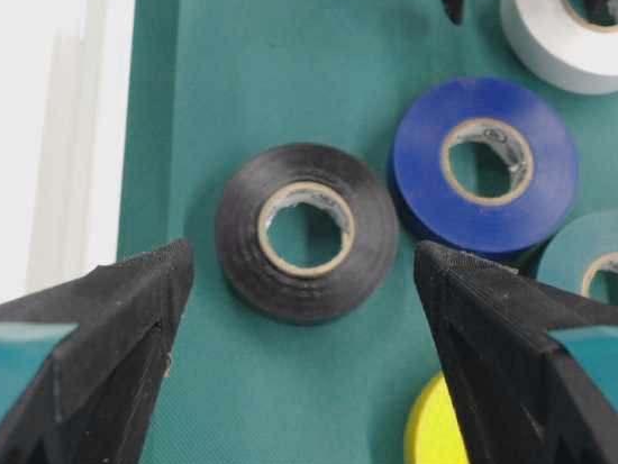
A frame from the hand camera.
Q: If you stretched a string from the point at x=28, y=357 straight to the point at x=146, y=411, how long would it be?
A: 1.9 inches.
Q: If you stretched a string from the point at x=14, y=329 straight to the point at x=521, y=161, how long would it be?
A: 9.2 inches.
Q: If you stretched a string from the point at x=535, y=365 straight to the point at x=116, y=344, how long would it be?
A: 2.6 inches.
Q: What's the distance to the point at x=467, y=197 from the camera position?
A: 11.2 inches.
Q: Which has more distance from the camera: the point at x=14, y=329 or the point at x=146, y=411?
A: The point at x=146, y=411.
